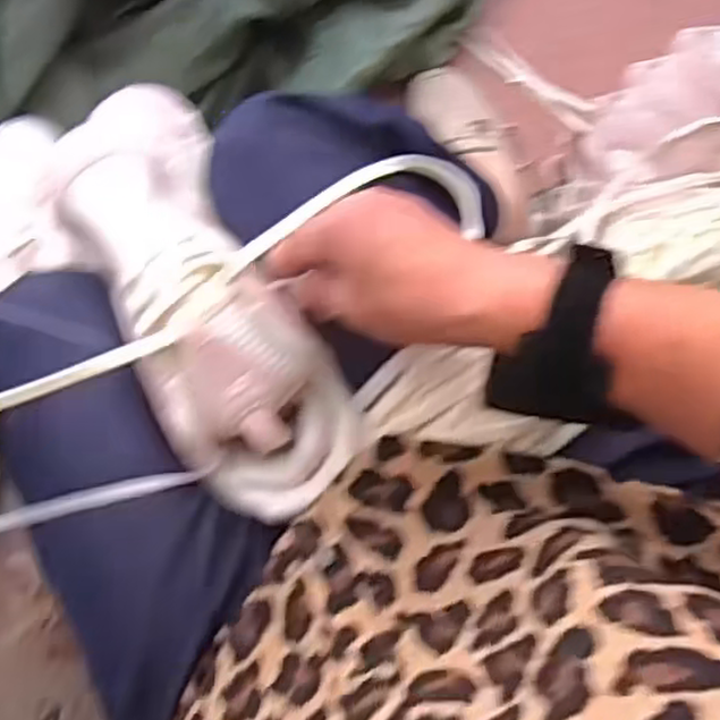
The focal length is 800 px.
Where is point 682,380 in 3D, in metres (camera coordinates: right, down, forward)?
(0.113, 0.006, 0.290)

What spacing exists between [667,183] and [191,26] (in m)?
0.464

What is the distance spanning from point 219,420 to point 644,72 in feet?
1.923

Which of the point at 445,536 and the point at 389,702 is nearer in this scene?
the point at 389,702

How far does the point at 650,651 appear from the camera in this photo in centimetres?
23.5

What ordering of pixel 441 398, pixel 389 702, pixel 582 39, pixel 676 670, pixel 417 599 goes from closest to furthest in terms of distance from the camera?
1. pixel 676 670
2. pixel 389 702
3. pixel 417 599
4. pixel 441 398
5. pixel 582 39

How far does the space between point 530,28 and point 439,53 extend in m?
0.217

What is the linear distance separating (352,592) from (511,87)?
66.8 cm

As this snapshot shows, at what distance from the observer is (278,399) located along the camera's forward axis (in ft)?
1.432

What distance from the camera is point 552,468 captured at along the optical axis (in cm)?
38.8

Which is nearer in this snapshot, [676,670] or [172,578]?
[676,670]

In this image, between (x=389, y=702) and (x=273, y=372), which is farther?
(x=273, y=372)

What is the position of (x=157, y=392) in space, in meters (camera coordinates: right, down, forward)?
(-0.108, 0.017, 0.424)

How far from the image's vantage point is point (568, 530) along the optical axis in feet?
1.096

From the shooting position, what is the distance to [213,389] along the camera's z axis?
42.3cm

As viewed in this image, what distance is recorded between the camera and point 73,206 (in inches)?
17.13

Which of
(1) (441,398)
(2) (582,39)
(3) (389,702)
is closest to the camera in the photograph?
(3) (389,702)

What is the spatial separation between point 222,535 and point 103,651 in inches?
3.41

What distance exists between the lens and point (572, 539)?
323 mm

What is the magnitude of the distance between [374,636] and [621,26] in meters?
0.949

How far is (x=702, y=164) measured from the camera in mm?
723

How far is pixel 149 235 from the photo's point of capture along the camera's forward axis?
439 millimetres

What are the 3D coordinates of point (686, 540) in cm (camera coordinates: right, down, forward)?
(14.2, 7.7, 36.8)
